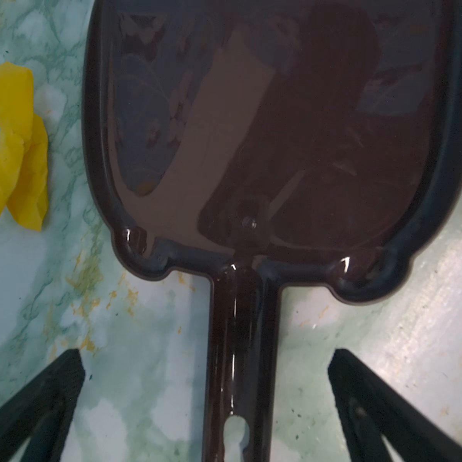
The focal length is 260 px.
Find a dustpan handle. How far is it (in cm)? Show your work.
Location: (243, 318)
Opposite edges: (207, 362), (275, 366)
Size in the image = sqrt((275 - 207)^2 + (366 - 362)^2) = 68 px
Actual size: about 3.0 cm
Depth = focal length * actual size / size in the image = 260 * 3.0 / 68 = 11.5 cm
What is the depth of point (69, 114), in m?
0.144
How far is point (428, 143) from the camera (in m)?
0.106
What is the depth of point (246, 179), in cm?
12.1
